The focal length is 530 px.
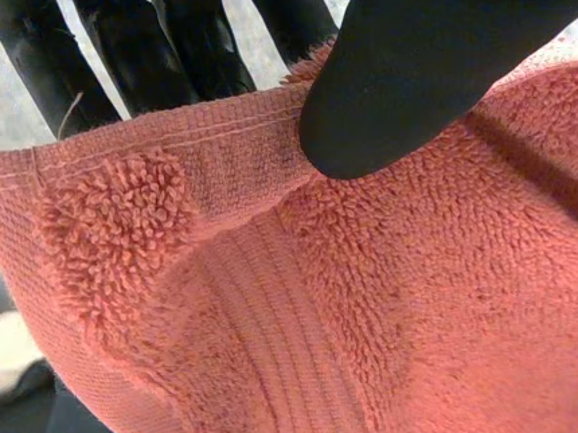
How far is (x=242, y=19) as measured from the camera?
663 millimetres

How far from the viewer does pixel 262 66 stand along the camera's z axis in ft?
2.250

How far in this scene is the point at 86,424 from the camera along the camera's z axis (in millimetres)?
283

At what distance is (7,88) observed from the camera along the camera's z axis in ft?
1.901

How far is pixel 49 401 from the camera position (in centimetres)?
28.9
